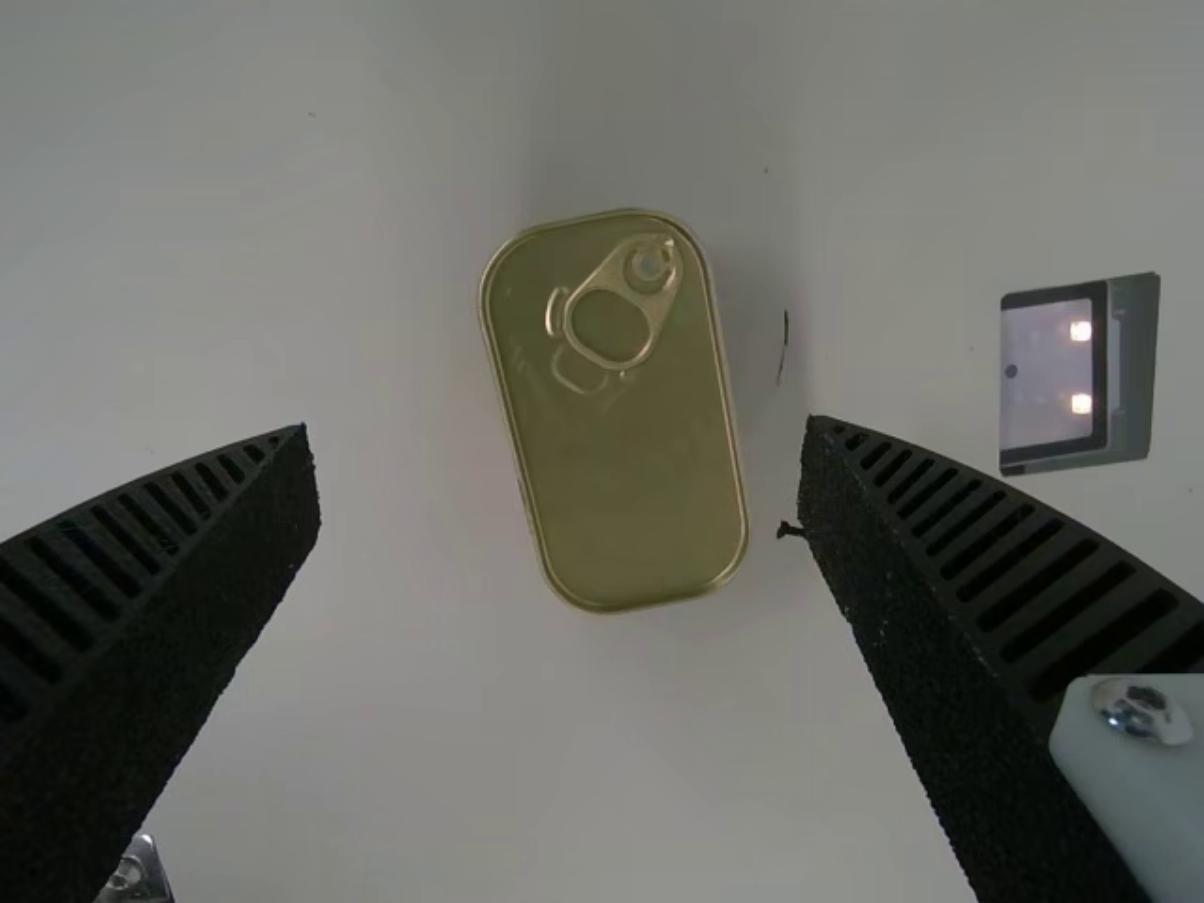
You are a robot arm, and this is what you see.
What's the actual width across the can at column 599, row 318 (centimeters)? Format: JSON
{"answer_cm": 5.6}
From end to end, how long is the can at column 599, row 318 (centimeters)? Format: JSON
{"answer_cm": 10.0}
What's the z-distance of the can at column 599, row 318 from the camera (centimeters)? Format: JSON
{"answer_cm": 18.0}
